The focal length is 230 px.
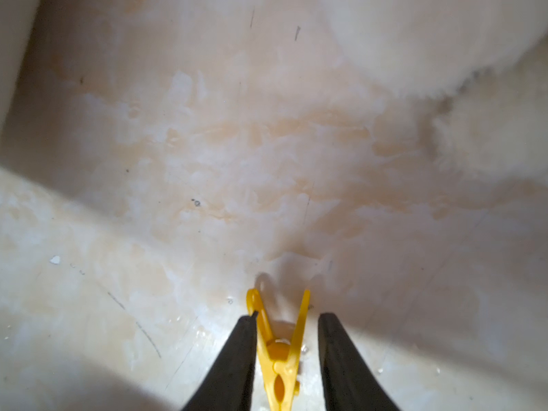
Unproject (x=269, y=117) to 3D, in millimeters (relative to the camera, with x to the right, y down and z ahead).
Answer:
(-2, -41, 115)

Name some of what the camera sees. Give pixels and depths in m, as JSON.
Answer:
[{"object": "yellow clothespin", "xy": [279, 359], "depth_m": 0.103}]

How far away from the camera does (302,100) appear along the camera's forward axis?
0.367ft

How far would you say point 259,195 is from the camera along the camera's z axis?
4.61 inches

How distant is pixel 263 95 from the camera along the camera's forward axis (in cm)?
11.6

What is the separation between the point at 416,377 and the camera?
10.3 centimetres

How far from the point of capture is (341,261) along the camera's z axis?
4.30 inches

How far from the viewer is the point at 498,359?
9.6 centimetres

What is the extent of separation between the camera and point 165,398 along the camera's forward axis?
0.130 metres

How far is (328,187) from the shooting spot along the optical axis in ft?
0.361

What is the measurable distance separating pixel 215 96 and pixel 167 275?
9.3 cm

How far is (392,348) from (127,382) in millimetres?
144

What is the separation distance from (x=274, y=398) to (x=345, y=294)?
53 mm

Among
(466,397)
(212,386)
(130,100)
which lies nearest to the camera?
(212,386)

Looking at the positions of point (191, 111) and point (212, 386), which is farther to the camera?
point (191, 111)

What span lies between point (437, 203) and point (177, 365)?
0.501 ft

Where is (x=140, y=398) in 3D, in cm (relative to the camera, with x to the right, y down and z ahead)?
(-7.4, 10.1, 13.3)

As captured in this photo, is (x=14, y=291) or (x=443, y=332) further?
(x=14, y=291)
